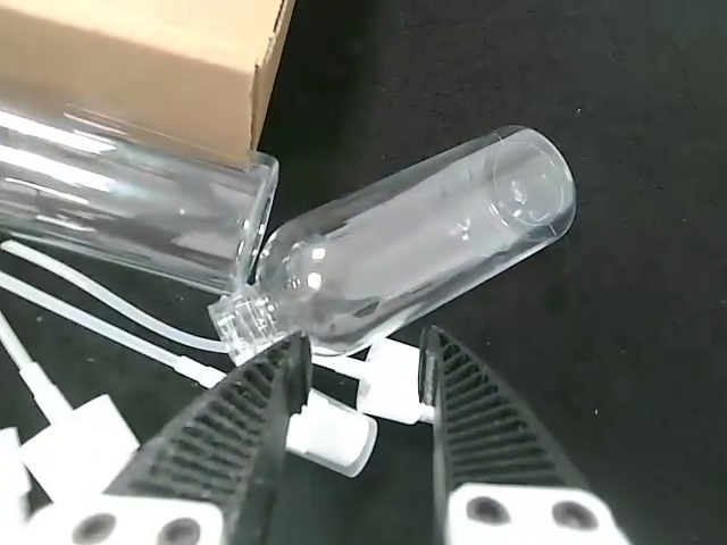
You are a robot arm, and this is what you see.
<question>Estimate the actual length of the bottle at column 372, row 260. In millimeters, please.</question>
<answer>114 mm</answer>
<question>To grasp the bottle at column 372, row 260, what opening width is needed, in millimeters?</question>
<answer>42 mm</answer>
